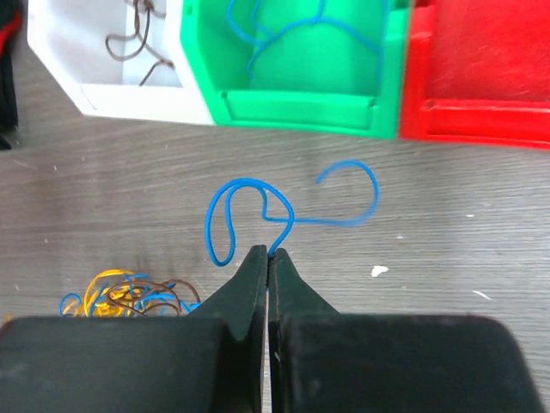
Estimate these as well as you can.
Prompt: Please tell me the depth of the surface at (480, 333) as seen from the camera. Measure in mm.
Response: 33 mm

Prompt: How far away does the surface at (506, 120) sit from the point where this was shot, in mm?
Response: 186 mm

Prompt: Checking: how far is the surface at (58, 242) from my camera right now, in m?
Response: 0.358 m

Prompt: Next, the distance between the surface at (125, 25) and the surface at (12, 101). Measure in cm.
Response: 15.2 cm

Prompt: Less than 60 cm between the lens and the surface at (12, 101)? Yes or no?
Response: yes

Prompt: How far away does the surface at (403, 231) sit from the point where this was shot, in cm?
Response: 24.8 cm

